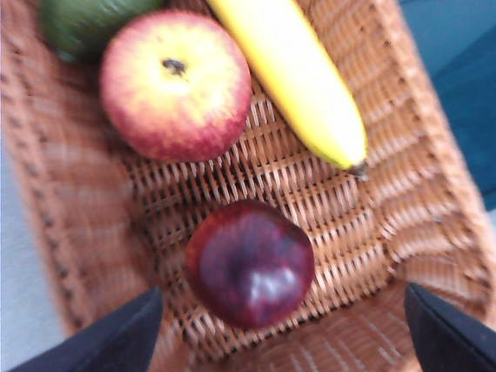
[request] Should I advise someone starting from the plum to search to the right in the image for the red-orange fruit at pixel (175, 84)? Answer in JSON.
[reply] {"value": "no"}
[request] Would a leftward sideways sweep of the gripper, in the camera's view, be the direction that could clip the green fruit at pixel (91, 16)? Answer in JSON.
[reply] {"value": "yes"}
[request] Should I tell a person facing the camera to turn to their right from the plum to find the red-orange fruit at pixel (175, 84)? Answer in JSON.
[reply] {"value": "yes"}
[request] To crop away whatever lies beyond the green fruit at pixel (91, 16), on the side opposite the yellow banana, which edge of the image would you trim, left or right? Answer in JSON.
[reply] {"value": "left"}
